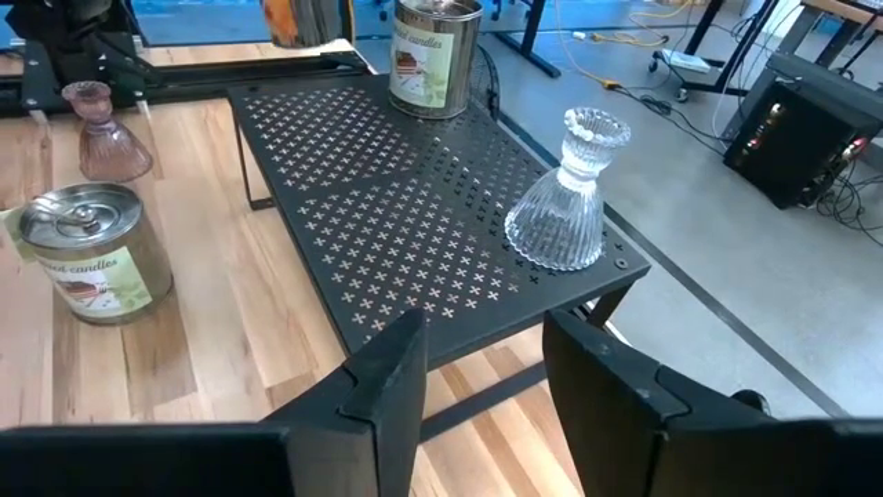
Q: How far is the black perforated stand seen at (396, 187) from the end of the gripper fingers in mm? Roughly is fine.
A: 236
